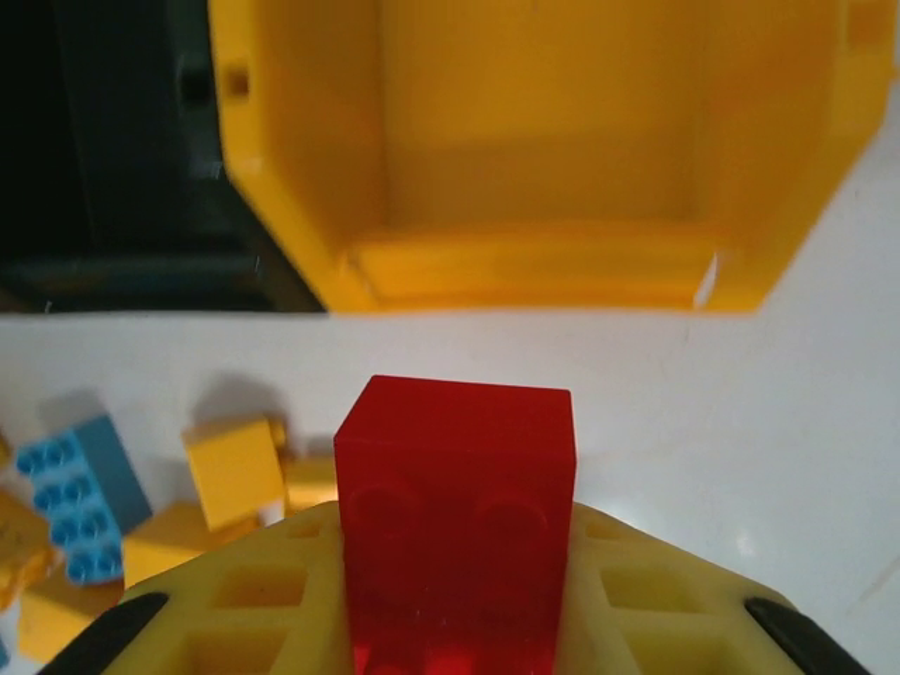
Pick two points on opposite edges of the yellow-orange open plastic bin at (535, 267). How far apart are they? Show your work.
Real size: about 12.1 cm
Edge pixels: (224, 156), (858, 156)
Size in the image = 858 - 224 = 634 px
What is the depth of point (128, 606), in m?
0.061
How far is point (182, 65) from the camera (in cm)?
11.3
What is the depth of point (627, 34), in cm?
16.2
